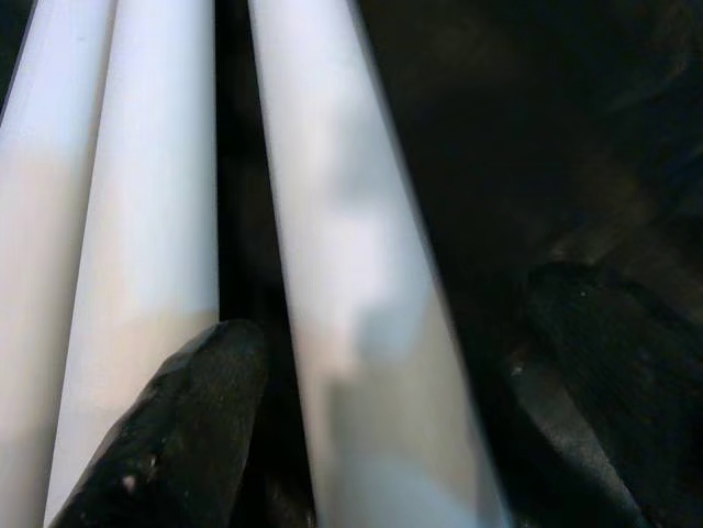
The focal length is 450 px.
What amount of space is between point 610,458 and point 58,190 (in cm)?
15.7

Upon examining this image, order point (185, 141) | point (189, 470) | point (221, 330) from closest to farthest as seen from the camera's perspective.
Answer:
point (189, 470) → point (221, 330) → point (185, 141)

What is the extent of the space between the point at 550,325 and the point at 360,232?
5.4 centimetres

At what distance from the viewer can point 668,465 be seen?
0.06m

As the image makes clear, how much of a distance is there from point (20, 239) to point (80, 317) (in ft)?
0.11

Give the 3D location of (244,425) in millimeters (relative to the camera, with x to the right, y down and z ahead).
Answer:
(-20, 31, 84)

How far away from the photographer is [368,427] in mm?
102

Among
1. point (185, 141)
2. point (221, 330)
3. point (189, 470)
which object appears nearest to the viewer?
point (189, 470)

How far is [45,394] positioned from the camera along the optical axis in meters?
0.11

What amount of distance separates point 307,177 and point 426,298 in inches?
1.97

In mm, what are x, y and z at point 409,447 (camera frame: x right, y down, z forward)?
(13, 42, 100)

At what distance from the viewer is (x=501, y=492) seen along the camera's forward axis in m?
0.10

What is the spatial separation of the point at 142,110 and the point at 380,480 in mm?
127

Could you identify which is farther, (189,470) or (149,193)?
(149,193)

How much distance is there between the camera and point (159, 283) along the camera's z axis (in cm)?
11.8

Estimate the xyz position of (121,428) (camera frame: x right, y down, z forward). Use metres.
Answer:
(-0.034, 0.025, 0.065)

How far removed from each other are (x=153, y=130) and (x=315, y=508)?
0.385 feet

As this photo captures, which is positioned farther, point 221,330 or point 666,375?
point 221,330

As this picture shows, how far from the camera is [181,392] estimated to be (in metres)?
0.07

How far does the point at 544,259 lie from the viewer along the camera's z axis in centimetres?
11.6

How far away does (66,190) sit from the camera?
0.453 feet

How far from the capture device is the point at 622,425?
6.6 centimetres
